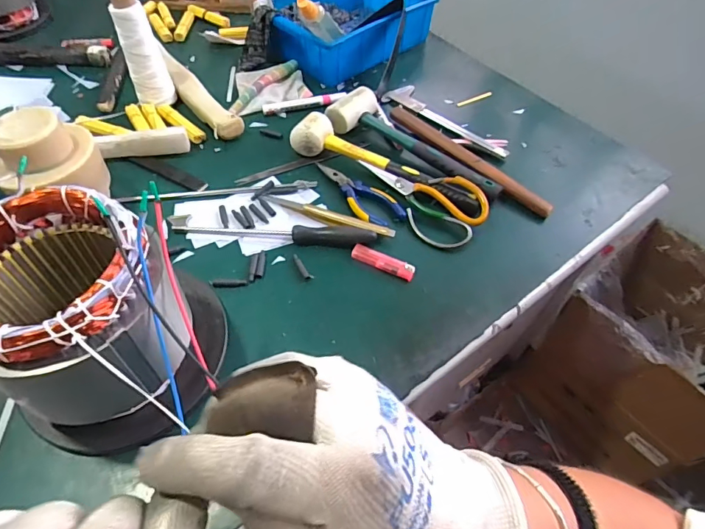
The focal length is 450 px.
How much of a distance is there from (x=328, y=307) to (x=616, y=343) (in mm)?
693

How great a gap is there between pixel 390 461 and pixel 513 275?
0.45 meters

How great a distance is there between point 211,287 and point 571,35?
3.813ft

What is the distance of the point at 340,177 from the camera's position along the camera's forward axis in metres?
0.62

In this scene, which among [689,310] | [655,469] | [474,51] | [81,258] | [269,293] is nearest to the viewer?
[81,258]

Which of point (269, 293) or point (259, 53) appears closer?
point (269, 293)

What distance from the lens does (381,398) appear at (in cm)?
18.3

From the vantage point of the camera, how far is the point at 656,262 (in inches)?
45.46

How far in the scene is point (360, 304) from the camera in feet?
1.72

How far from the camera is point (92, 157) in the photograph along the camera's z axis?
537mm

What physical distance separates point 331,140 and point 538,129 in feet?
1.50

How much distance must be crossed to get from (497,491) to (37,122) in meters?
0.57

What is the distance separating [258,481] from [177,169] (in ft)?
1.91

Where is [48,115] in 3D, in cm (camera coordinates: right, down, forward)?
(-34.5, -17.0, 50.0)

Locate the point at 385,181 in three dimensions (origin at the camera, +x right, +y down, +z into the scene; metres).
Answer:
(0.046, -0.117, 0.617)

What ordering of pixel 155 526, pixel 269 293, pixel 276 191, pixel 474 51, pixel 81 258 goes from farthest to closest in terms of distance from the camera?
pixel 474 51 > pixel 276 191 > pixel 269 293 > pixel 81 258 > pixel 155 526

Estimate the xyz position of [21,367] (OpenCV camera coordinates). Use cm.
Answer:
(-22.9, 7.1, 31.5)

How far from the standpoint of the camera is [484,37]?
1.44 metres

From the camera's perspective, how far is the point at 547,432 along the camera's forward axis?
1.23m

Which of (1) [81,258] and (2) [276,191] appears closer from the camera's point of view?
(1) [81,258]

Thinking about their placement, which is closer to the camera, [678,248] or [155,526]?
[155,526]

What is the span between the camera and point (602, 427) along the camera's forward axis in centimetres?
108.2

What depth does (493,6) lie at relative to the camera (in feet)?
4.40
